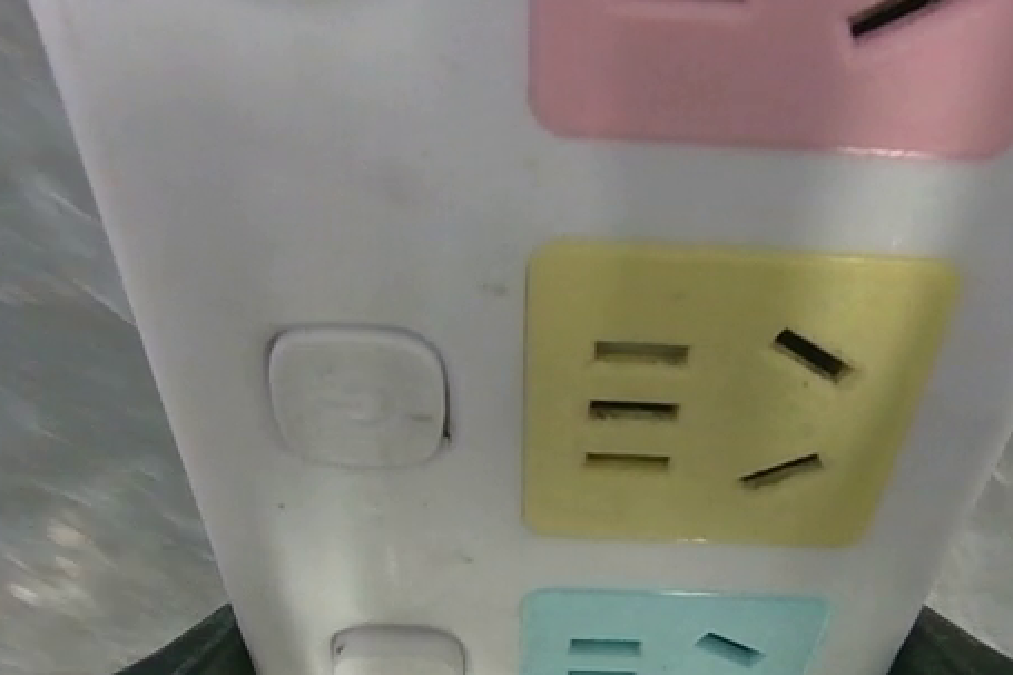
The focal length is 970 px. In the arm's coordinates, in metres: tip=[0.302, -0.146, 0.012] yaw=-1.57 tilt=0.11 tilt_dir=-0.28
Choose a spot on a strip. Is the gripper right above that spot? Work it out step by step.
Strip: at (364, 208)
Where the gripper would land: (574, 595)
Offset right in the image ≈ -0.016 m
Offset up in the image ≈ 0.083 m
Image right, in the arm's axes = (cos(yaw), sin(yaw)) = (cos(-1.57), sin(-1.57)) = (0.001, -1.000)
Image up, in the arm's axes = (-sin(yaw), cos(yaw)) = (1.000, 0.001)
Move = offset right × image right + offset up × image up = -0.016 × (0.001, -1.000) + 0.083 × (1.000, 0.001) = (0.083, 0.016) m
New position = tip + move = (0.302, -0.146) + (0.083, 0.016) = (0.385, -0.130) m
Distance to move = √(0.083² + 0.016²) = 0.085 m
Lined up (within 0.02 m)? 0.085 ≥ 0.02, so no
